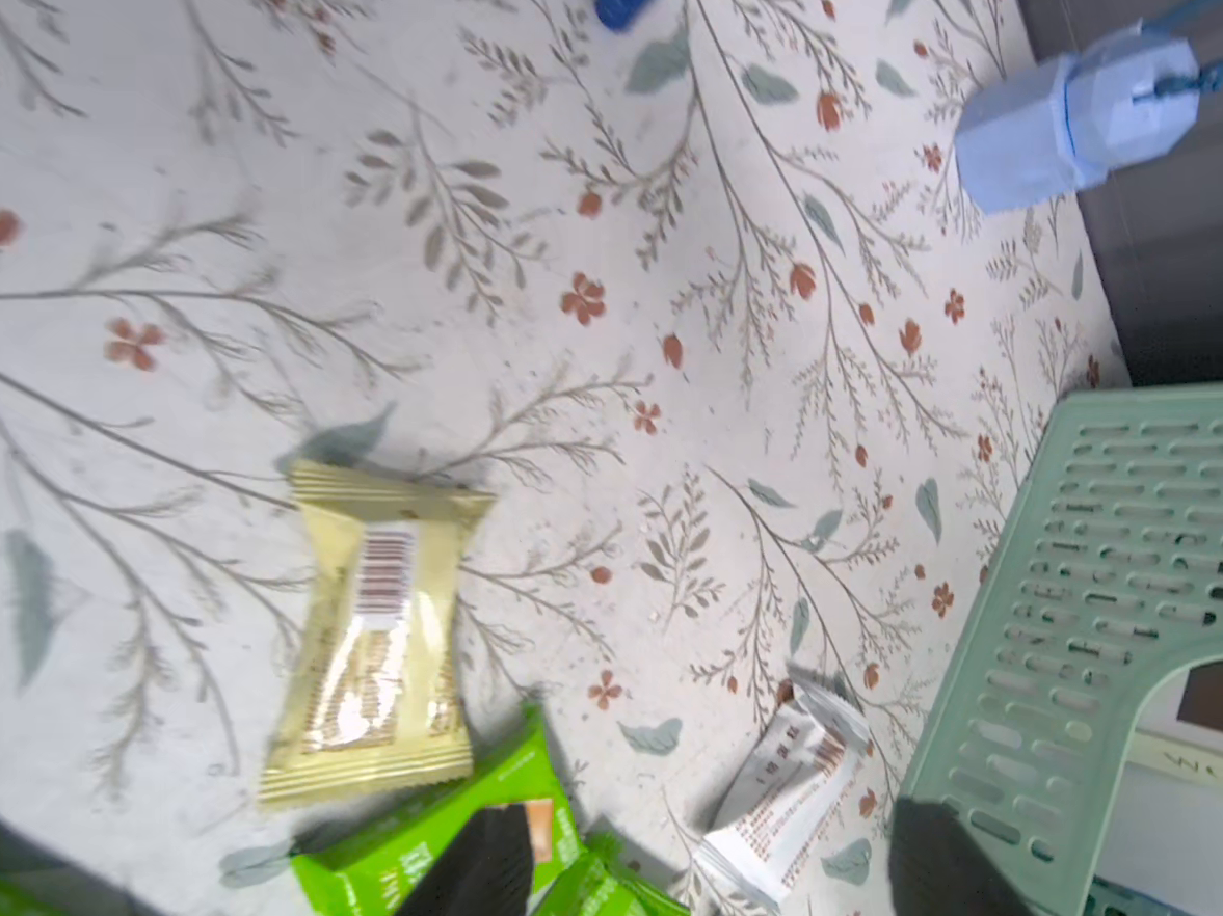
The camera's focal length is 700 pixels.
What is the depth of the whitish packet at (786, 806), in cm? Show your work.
Actual size ≈ 3.9 cm
Opposite edges: (734, 781), (821, 823)
Size in pixels = √((821 − 734)² + (823 − 781)²) = 97 px
Distance = focal length × actual size ÷ size in pixels = 700 × 3.9 ÷ 97 = 28.1 cm
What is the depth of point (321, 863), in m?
0.188
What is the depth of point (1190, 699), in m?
0.284
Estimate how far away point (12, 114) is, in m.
0.160
